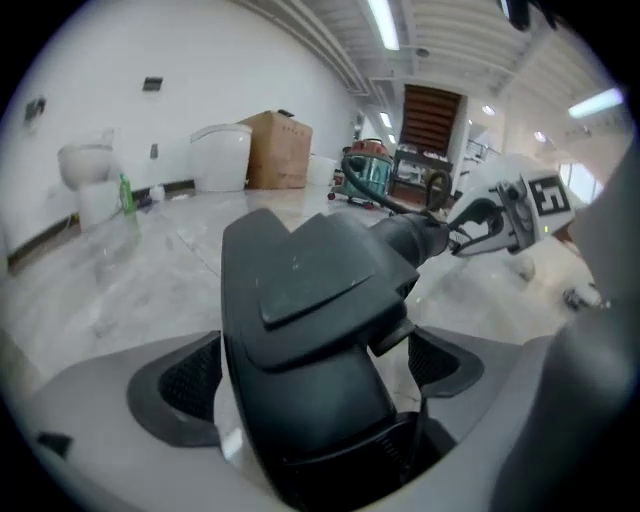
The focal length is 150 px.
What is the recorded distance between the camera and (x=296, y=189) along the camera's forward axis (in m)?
1.351

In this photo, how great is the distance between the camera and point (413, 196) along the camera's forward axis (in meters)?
2.596

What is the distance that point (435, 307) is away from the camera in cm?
19.8

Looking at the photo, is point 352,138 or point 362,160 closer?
point 362,160

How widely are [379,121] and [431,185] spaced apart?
581.1 cm

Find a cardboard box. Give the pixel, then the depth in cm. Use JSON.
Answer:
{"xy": [276, 150], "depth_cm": 108.5}

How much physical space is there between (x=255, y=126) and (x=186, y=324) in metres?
1.484

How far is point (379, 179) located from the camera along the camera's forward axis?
2.931 ft

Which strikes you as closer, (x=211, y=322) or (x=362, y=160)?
(x=211, y=322)

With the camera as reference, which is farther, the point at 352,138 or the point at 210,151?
the point at 352,138

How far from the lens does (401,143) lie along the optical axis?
3.518 metres

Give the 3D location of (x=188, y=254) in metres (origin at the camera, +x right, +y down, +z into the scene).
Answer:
(-0.267, -0.002, 0.252)

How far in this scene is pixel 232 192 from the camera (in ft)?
3.188

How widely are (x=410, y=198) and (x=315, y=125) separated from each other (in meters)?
2.320

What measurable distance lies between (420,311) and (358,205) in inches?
33.00

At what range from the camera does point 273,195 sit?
91.5 centimetres

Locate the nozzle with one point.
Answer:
[299,291]

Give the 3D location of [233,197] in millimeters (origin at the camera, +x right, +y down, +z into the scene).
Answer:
(-509, -343, 795)

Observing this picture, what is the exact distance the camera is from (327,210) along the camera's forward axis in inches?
26.77
